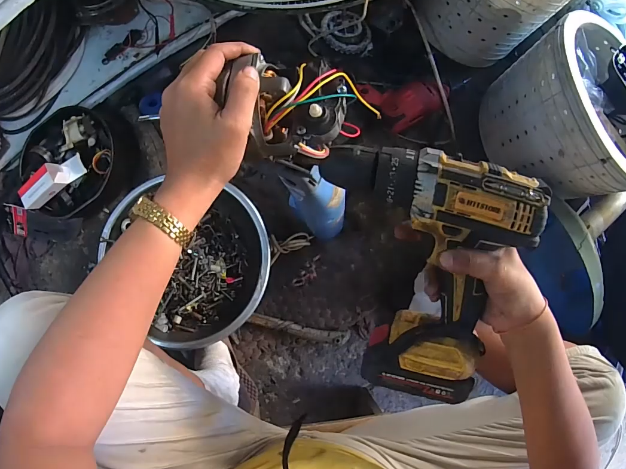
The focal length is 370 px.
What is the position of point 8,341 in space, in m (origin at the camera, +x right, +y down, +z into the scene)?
(-0.246, 0.085, 0.218)

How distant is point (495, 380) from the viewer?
475 millimetres

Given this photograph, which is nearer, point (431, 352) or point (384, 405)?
point (431, 352)

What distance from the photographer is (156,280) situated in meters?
0.244

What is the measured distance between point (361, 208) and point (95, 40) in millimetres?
655

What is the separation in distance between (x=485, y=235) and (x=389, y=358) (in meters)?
0.141

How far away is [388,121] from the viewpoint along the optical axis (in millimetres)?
675

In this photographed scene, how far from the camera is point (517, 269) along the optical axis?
273 mm

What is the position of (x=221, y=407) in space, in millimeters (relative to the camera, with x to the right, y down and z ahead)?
(-96, 191, 368)

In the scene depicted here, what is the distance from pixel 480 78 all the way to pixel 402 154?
0.599 m

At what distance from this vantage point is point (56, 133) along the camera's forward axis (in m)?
0.581

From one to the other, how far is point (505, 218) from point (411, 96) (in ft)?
1.592

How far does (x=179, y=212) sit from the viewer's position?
10.11 inches

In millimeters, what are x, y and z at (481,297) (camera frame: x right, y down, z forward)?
(153, 51, 305)

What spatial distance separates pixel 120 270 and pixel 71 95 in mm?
601

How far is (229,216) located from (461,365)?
19.25 inches

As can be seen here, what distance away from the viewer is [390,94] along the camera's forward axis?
67.4cm

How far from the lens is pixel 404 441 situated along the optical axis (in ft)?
1.349

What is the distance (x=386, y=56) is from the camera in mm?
716
